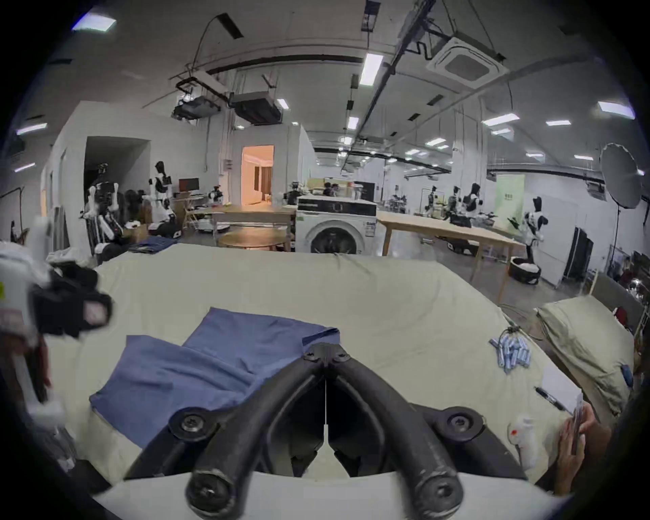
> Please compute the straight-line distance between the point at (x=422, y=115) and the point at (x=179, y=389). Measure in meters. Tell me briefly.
About 10.4 metres, straight-line.
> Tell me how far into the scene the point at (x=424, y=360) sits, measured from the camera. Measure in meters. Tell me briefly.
Close to 0.4 metres.
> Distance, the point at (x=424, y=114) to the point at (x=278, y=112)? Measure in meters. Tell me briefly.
The distance is about 6.5 metres.
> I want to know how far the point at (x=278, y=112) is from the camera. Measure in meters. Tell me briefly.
4.9 metres.
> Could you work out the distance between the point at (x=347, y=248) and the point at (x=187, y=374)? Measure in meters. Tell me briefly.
1.3 metres
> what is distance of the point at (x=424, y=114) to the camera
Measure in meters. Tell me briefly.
6.4 metres, roughly.
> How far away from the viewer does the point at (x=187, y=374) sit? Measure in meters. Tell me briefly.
I'd say 0.3 metres.
